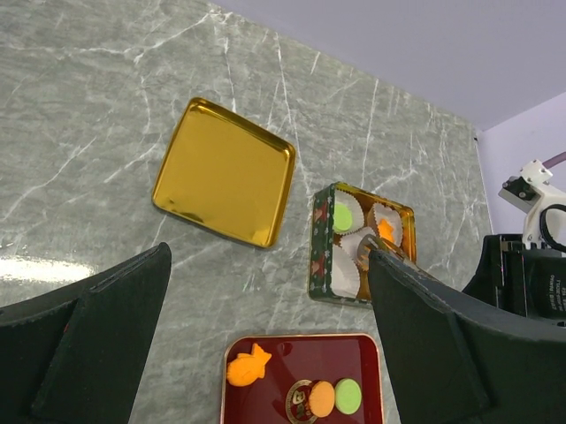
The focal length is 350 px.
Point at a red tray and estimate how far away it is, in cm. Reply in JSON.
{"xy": [303, 359], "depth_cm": 46.2}
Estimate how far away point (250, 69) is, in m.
0.557
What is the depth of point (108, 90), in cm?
43.2
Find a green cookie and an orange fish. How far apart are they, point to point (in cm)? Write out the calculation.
Green cookie: pixel (348, 392), depth ≈ 47.4 cm
Orange fish: pixel (246, 368), depth ≈ 40.5 cm
Difference in the image plane ≈ 14.9 cm
Depth difference = 47.4 − 40.5 = 6.9 cm
Total distance = √(difference in the image plane² + depth difference²) = √(14.9² + 6.9²) = 16.4 cm
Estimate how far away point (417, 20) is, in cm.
60.1
